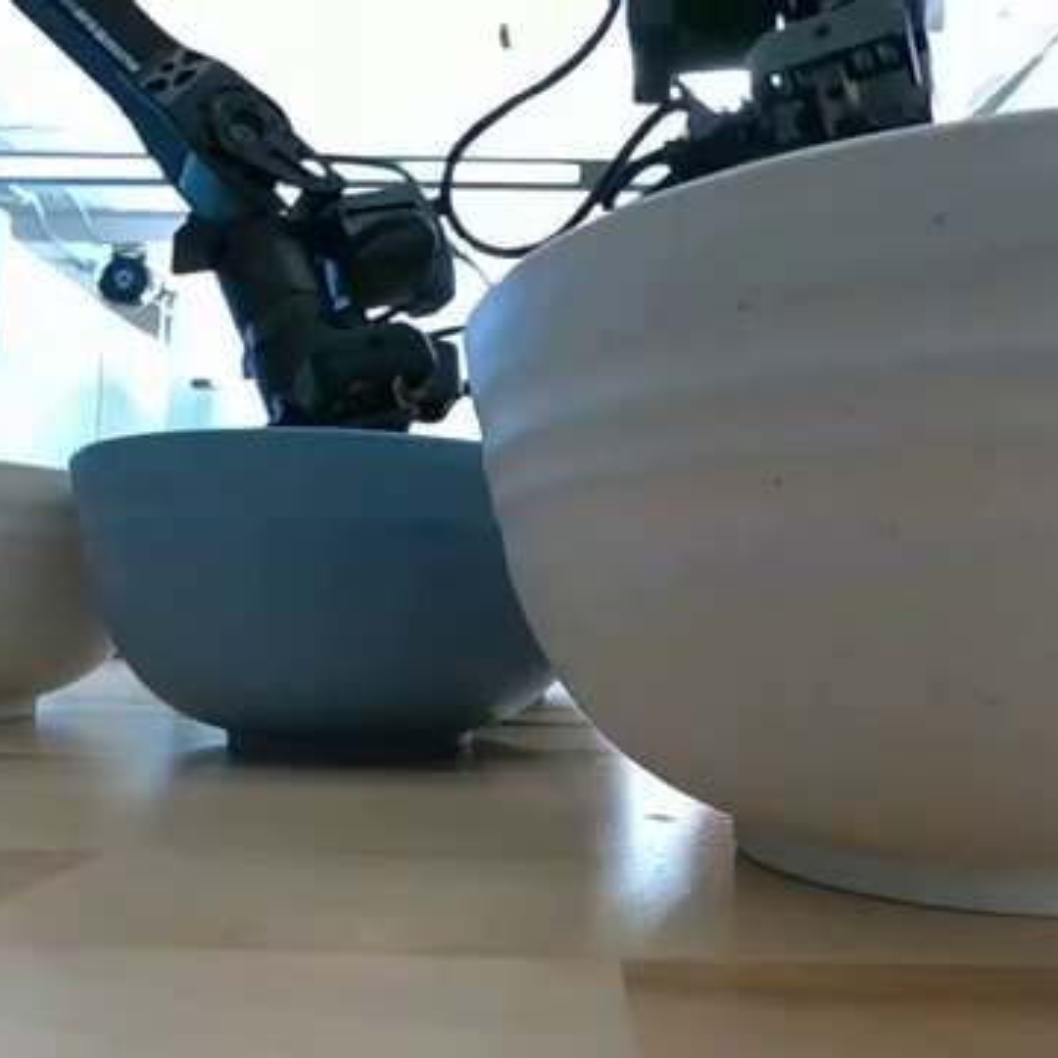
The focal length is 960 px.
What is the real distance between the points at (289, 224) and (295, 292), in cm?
4.4
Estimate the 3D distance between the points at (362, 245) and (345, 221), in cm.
1.7
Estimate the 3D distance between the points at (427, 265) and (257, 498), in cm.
17.1
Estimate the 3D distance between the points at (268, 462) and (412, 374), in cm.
13.2
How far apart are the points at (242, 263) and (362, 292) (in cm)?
7.0
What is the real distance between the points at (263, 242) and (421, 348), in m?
0.129
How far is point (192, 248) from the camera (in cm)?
52.0
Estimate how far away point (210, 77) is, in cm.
50.5
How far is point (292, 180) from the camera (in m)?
0.514
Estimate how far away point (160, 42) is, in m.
0.504
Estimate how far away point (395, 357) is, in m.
0.450
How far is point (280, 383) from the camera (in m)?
0.504
